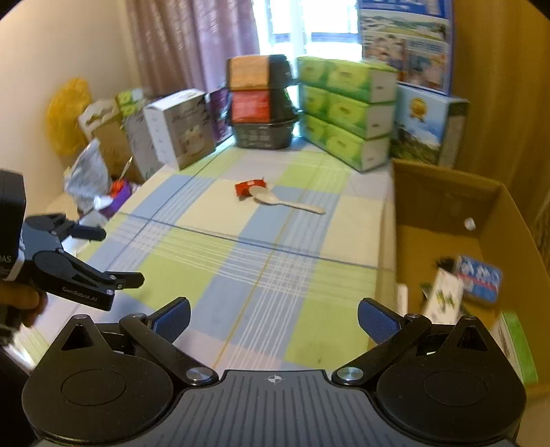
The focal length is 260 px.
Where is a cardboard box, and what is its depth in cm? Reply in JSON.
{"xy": [178, 120], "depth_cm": 56.6}
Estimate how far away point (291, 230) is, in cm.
45.0
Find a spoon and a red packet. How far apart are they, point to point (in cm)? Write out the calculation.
Spoon: pixel (262, 194), depth: about 51.4 cm
Red packet: pixel (241, 188), depth: about 52.4 cm
Difference across the image: about 4.6 cm
Depth difference = 52.4 - 51.4 = 1.0 cm
Distance = sqrt(difference across the image^2 + depth difference^2) = sqrt(4.6^2 + 1.0^2) = 4.7 cm
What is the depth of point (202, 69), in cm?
137.0
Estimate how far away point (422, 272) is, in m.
0.353
